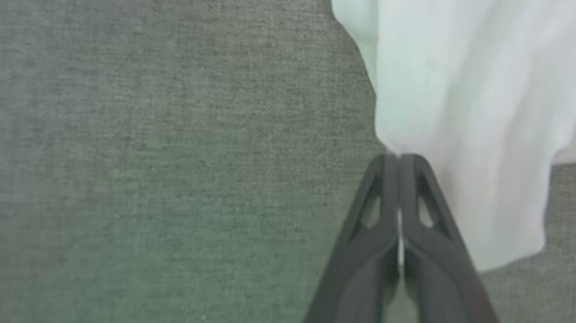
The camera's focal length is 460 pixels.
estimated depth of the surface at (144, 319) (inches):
5.8
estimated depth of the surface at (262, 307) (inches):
5.7
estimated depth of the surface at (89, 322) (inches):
5.8
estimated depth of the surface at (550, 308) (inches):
5.5
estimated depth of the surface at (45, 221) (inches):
5.8
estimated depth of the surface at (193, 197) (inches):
5.6
